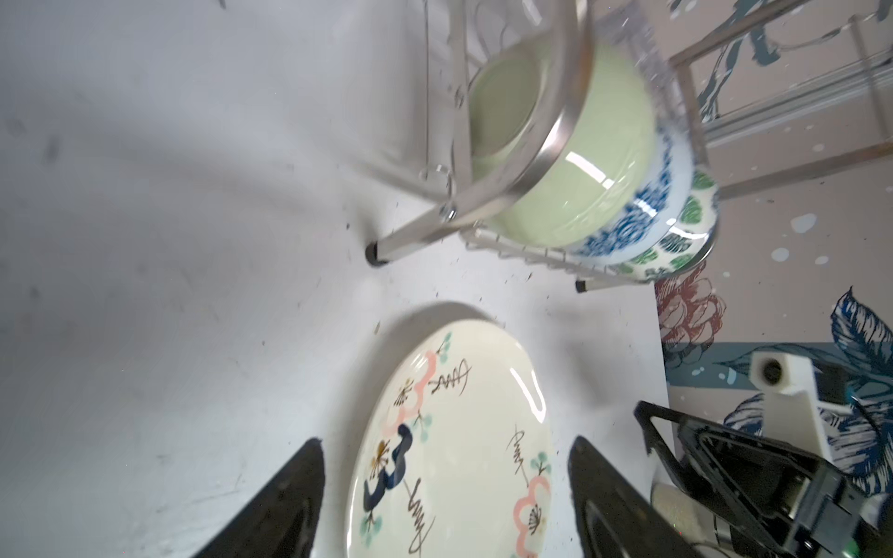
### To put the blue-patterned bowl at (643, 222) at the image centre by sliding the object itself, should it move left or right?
Left.

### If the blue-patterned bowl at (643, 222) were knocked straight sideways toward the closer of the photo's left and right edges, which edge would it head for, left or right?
Right.

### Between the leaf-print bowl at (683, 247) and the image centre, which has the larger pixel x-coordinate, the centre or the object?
The object.

